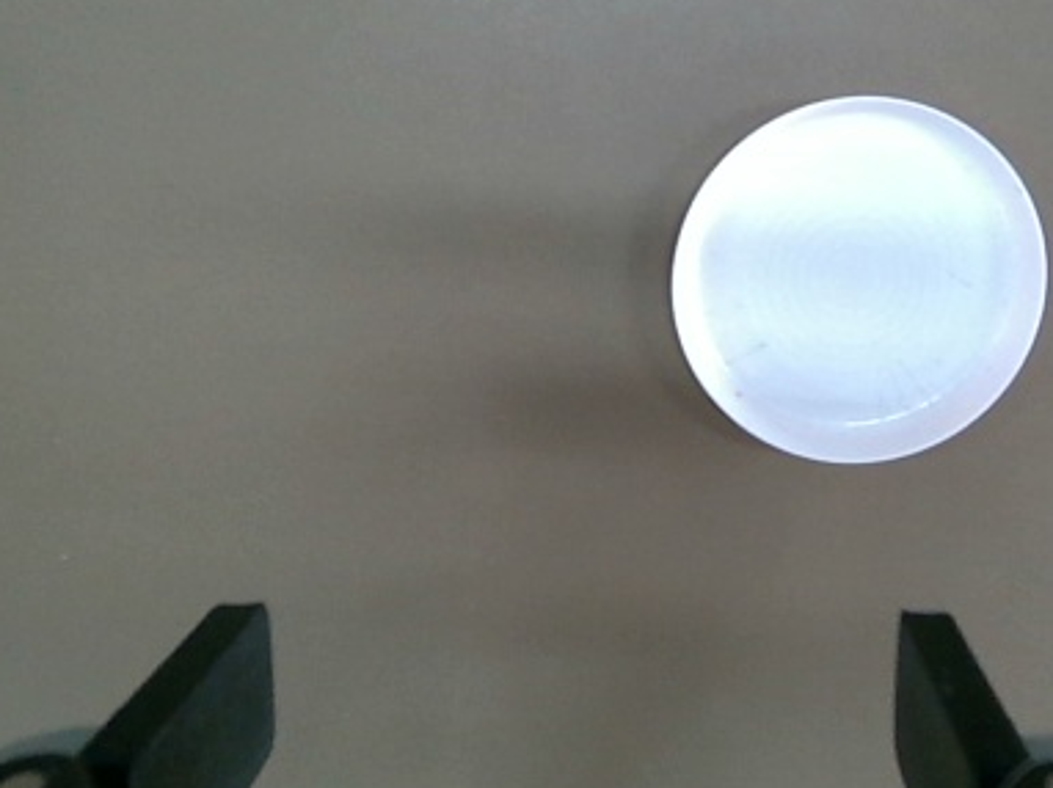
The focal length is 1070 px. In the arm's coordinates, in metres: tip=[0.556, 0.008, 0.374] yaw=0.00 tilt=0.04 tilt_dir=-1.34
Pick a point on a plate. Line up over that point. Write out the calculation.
Plate: pixel (858, 271)
Where the gripper would land: (629, 249)
Offset right in the image ≈ 0.116 m
Offset up in the image ≈ -0.012 m
Image right, in the arm's axes = (cos(yaw), sin(yaw)) = (cos(0.00), sin(0.00)) = (1.000, 0.000)
Image up, in the arm's axes = (-sin(yaw), cos(yaw)) = (0.000, 1.000)
Move = offset right × image right + offset up × image up = 0.116 × (1.000, 0.000) + (-0.012) × (0.000, 1.000) = (0.116, -0.012) m
New position = tip + move = (0.556, 0.008) + (0.116, -0.012) = (0.672, -0.004) m
Length of the move = √(0.116² + (-0.012)²) = 0.117 m
Lined up already (within 0.02 m)? 0.117 ≥ 0.02, so no
